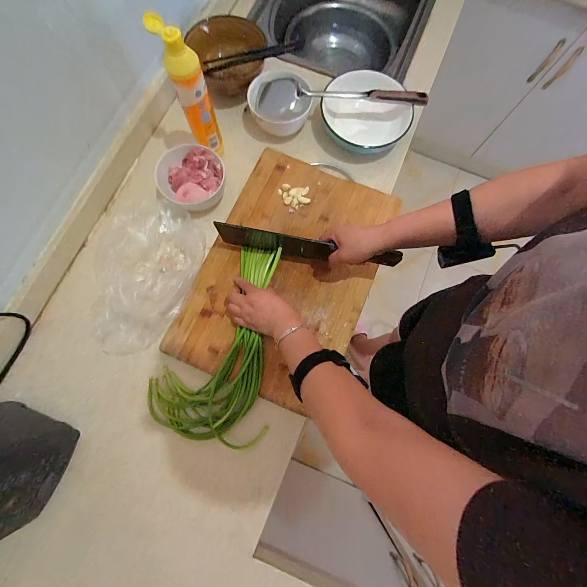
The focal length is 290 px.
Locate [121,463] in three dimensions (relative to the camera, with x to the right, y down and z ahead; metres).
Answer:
(-0.299, 0.296, 0.497)

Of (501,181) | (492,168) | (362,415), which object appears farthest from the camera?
(492,168)

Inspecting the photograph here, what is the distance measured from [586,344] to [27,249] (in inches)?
29.19

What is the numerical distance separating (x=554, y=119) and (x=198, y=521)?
5.776ft

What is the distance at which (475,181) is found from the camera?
152.3cm

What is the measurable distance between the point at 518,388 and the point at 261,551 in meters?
0.497

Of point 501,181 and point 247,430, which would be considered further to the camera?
point 247,430

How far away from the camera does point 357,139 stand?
2.219ft

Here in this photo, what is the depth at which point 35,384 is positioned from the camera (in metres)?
0.518

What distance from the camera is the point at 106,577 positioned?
0.468 m

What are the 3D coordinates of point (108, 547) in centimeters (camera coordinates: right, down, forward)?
(-30.8, 42.5, 47.7)

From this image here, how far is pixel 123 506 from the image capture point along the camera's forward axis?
487 mm

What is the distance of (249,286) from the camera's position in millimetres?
491

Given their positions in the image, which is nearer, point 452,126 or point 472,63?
point 472,63

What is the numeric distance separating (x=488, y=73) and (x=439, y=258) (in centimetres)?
107.6

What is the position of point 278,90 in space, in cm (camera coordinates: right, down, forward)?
(-3.2, -43.8, 62.0)

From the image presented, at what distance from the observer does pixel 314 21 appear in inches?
33.35

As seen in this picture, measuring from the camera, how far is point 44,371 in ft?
1.721

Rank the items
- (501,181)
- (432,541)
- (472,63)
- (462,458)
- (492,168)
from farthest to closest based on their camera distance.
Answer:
(492,168), (472,63), (501,181), (462,458), (432,541)

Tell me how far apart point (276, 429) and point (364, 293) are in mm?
295

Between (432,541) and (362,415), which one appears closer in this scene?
(432,541)

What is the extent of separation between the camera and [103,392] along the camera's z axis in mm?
523

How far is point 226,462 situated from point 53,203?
1.855ft
